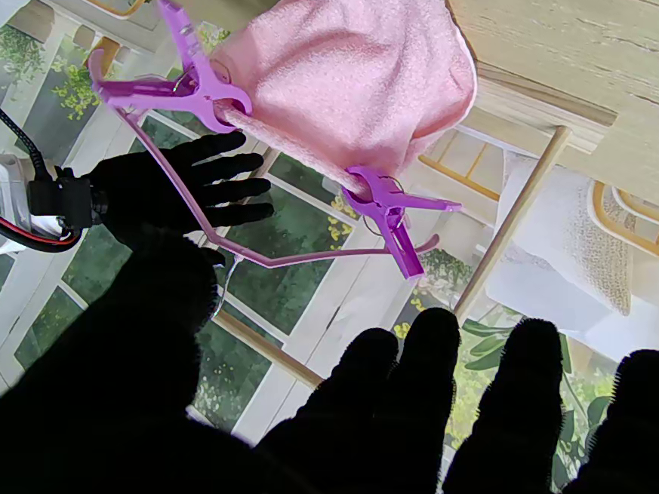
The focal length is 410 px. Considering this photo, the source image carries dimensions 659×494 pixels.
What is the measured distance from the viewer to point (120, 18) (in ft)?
2.863

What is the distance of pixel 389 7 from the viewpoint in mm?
362

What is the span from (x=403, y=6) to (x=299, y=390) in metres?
0.544

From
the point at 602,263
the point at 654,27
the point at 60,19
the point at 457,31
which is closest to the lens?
the point at 654,27

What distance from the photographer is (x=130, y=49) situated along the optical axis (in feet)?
2.804

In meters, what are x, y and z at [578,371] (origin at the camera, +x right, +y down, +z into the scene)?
(0.345, 0.173, 0.557)

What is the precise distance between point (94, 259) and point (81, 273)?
0.041 metres

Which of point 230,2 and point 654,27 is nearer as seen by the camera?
point 654,27

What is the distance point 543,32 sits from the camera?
27.9 centimetres

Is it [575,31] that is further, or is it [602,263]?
[602,263]

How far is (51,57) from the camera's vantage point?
92.2 centimetres

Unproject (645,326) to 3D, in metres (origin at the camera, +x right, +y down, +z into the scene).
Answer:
(0.417, 0.105, 0.525)

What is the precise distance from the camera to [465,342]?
0.606 m

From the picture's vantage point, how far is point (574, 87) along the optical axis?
0.317 metres

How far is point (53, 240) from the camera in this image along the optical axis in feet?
1.170

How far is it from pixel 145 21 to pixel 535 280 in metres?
0.892

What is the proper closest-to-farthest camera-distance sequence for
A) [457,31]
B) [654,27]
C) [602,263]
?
[654,27] → [457,31] → [602,263]

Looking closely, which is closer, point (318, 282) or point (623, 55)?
point (623, 55)

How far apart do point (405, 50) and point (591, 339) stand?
0.453 meters

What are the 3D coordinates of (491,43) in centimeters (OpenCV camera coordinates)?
(13.1, -16.5, 32.7)

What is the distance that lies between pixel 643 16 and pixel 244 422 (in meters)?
0.692

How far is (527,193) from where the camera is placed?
422 millimetres

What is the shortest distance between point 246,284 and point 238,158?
0.990 feet
